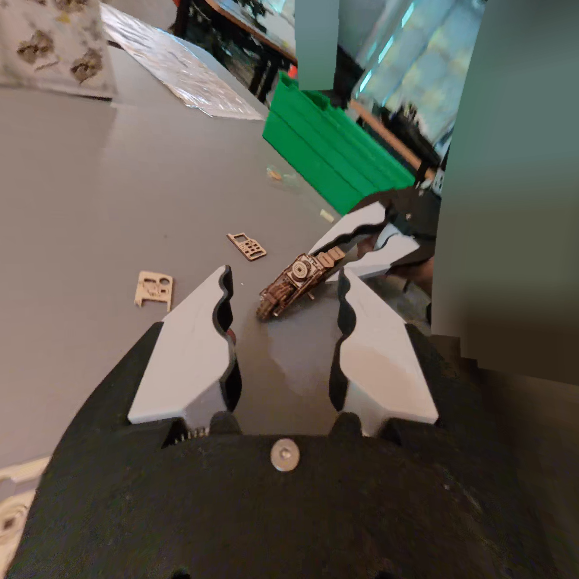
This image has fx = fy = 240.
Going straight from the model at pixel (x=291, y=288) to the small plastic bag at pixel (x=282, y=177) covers 0.282 meters.
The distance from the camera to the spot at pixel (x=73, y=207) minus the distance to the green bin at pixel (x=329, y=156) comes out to -0.243 meters.
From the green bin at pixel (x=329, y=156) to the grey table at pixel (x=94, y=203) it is 0.361 meters.
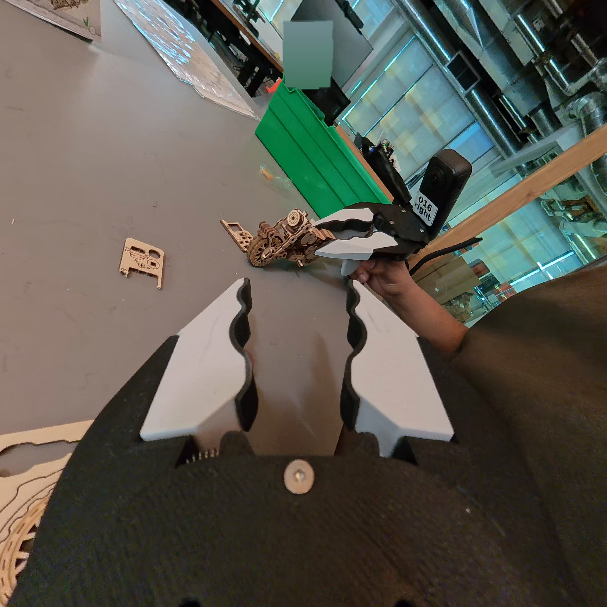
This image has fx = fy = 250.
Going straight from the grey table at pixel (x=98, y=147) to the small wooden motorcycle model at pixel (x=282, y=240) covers 0.149 meters.
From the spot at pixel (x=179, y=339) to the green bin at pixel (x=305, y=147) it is 0.463 meters.
